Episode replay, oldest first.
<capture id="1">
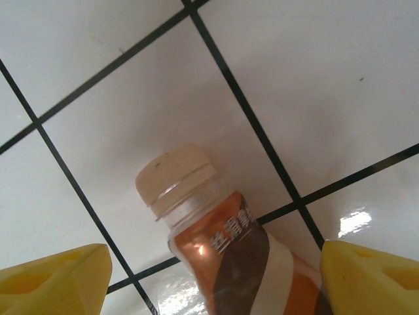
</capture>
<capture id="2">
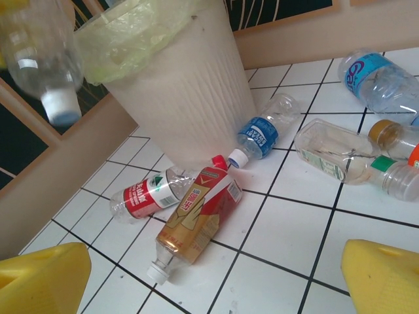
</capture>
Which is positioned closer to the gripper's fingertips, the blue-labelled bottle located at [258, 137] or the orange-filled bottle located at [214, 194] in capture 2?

orange-filled bottle

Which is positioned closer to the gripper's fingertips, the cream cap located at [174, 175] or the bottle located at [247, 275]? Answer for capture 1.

bottle

